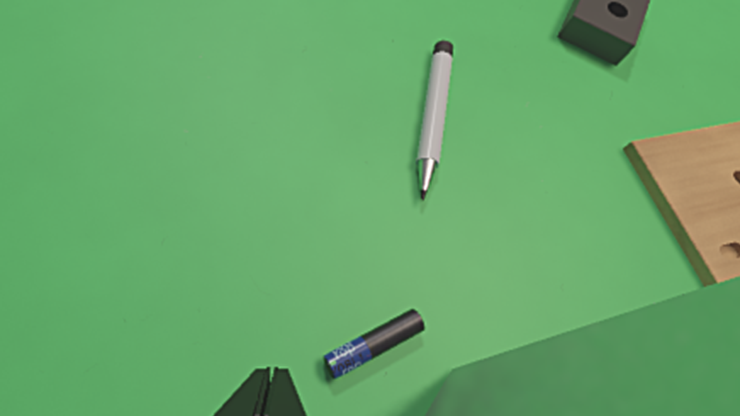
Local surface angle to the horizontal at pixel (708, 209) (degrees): 0°
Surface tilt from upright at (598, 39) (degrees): 1°
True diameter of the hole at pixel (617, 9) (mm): 14 millimetres
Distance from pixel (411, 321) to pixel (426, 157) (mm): 82 millimetres
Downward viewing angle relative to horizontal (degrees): 63°
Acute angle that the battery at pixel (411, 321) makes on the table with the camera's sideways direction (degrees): 29°
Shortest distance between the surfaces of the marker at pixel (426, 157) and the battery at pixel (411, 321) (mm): 53 millimetres
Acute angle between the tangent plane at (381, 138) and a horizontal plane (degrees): 0°
